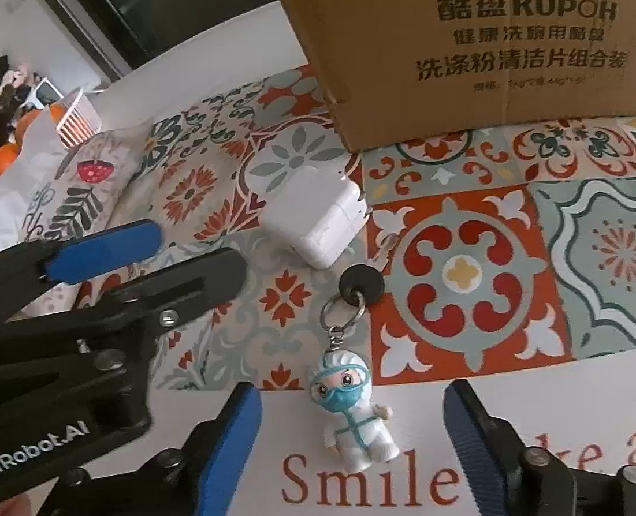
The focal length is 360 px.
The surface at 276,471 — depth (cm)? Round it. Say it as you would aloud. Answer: Fifteen centimetres
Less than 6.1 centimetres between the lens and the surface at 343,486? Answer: No
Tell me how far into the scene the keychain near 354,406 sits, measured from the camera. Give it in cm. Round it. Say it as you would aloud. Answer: Thirteen centimetres
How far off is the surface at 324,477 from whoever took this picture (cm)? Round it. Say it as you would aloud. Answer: Fourteen centimetres
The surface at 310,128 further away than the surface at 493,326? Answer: Yes
